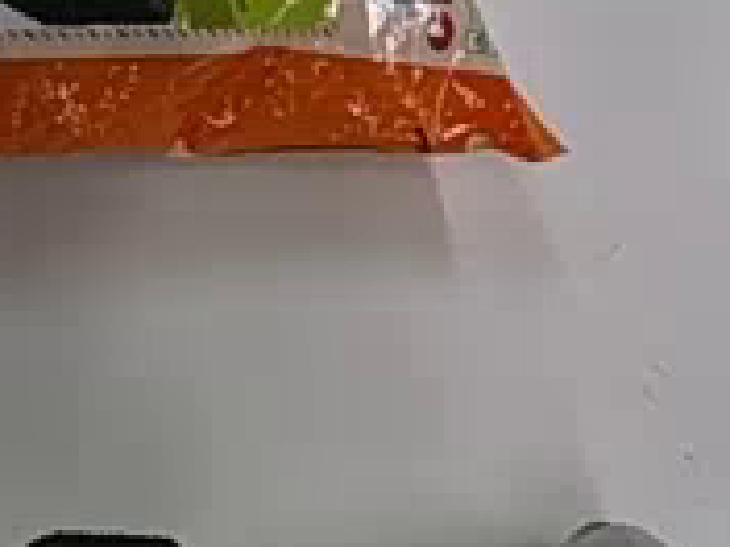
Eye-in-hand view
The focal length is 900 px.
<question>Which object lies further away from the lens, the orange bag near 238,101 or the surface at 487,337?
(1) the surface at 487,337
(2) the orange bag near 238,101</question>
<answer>(1) the surface at 487,337</answer>
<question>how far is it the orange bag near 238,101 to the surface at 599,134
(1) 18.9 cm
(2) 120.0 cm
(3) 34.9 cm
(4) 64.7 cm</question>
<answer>(1) 18.9 cm</answer>
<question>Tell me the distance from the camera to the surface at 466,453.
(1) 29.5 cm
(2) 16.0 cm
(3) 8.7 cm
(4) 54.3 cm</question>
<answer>(1) 29.5 cm</answer>
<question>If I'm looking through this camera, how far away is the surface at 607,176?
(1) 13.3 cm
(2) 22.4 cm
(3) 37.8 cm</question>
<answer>(3) 37.8 cm</answer>
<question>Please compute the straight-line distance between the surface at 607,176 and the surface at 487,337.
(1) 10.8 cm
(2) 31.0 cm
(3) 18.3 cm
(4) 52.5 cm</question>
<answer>(1) 10.8 cm</answer>
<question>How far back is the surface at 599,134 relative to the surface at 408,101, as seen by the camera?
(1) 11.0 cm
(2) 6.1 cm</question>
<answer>(1) 11.0 cm</answer>
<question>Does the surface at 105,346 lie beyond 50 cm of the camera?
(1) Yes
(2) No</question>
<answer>(2) No</answer>
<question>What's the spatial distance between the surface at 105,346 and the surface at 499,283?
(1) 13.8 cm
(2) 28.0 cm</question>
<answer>(1) 13.8 cm</answer>
